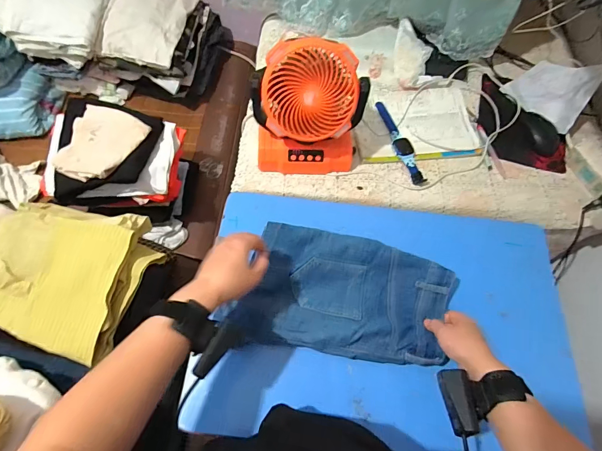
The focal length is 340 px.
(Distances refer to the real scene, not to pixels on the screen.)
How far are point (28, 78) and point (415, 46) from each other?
1.17 metres

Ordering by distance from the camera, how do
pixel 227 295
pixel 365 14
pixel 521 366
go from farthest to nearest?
pixel 365 14
pixel 521 366
pixel 227 295

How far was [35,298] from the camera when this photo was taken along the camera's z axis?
0.54 m

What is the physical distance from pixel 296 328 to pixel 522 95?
0.80 metres

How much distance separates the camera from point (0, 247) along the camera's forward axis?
554mm

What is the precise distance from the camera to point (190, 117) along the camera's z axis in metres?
1.19

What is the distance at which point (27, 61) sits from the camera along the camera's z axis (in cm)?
110.4

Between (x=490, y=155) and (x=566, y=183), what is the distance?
0.18m

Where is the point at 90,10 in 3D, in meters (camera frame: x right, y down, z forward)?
(-0.606, -0.619, 0.988)

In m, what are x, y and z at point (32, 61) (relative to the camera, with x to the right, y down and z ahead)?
(-0.837, -0.511, 1.070)

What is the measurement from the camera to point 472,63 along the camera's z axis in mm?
851

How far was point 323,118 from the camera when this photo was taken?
58.7 cm

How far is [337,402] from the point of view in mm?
514

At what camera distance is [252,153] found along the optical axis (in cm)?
72.7

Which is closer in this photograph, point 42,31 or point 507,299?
point 507,299

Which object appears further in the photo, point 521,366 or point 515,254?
point 515,254

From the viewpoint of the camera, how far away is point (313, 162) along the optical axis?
2.226 feet

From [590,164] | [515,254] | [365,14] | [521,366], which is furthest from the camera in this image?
[365,14]

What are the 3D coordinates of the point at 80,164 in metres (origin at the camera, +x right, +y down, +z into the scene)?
(-0.487, -0.134, 0.759)

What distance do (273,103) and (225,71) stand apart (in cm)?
83.0

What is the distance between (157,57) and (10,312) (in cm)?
77.6

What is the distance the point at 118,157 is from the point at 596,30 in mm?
898

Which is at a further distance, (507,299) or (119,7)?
(119,7)
